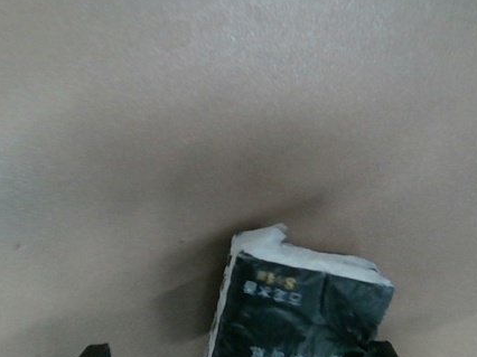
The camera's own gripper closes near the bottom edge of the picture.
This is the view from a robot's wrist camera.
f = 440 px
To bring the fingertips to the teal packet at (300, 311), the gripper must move 2.1 cm to the right, 2.4 cm up and 2.1 cm back.
